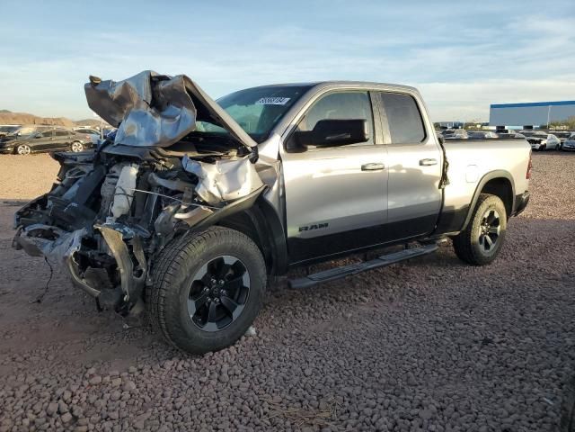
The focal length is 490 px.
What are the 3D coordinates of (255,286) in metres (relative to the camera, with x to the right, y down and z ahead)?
(-0.25, 0.54, 3.81)

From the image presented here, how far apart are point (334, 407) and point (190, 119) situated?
2.17 meters

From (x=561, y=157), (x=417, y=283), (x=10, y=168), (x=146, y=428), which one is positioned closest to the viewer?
(x=146, y=428)

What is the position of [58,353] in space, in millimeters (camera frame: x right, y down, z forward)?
(-1690, 1013, 3654)

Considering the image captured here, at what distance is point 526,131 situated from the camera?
3772 centimetres

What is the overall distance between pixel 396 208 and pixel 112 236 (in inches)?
106

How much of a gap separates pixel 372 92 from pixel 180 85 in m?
2.05

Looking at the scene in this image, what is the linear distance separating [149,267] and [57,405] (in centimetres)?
99

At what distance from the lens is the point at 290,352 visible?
372 cm

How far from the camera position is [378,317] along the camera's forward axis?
4402mm

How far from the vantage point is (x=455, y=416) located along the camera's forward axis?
9.46ft

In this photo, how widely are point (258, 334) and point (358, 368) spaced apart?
93 centimetres

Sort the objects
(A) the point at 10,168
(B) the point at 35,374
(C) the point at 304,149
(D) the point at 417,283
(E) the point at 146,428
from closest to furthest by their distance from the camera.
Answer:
1. (E) the point at 146,428
2. (B) the point at 35,374
3. (C) the point at 304,149
4. (D) the point at 417,283
5. (A) the point at 10,168

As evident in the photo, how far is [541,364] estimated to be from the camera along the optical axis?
11.4ft

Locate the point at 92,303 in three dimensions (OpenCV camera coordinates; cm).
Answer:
(-181, 81, 457)

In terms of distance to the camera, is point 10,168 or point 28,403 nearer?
point 28,403

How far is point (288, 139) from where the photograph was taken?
3.99 meters

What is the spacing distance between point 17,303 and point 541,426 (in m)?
4.32

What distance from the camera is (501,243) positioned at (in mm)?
6062

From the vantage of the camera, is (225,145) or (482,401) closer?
(482,401)

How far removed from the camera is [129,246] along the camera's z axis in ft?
11.2

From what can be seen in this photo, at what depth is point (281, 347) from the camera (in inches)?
149

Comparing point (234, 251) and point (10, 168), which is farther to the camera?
point (10, 168)
